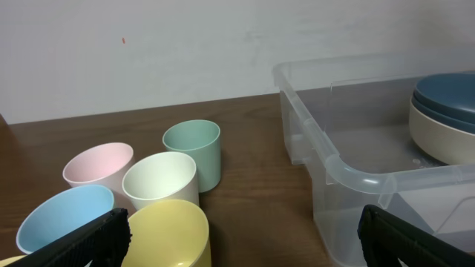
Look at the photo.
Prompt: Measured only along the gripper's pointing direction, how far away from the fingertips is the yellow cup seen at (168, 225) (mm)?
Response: 95 mm

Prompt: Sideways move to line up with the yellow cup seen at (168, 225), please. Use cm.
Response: 6.6 cm left

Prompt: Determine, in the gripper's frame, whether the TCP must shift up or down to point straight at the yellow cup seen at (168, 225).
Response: down

